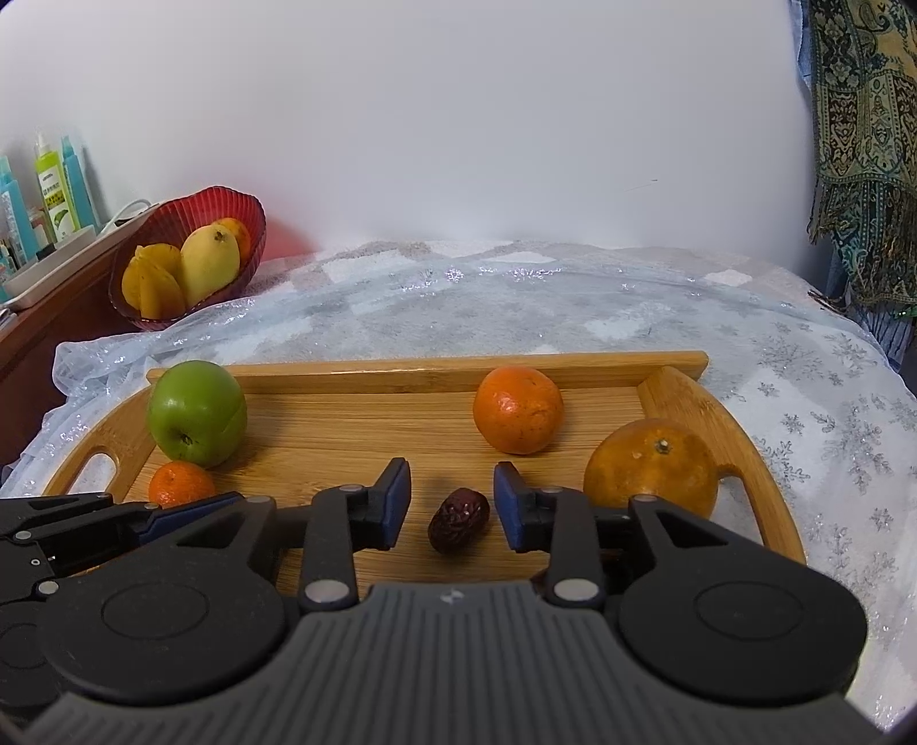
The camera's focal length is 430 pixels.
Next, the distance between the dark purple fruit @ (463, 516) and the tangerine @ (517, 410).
about 5.1cm
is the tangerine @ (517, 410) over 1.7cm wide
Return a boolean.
true
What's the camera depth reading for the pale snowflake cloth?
about 21.3cm
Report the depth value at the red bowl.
about 46.8cm
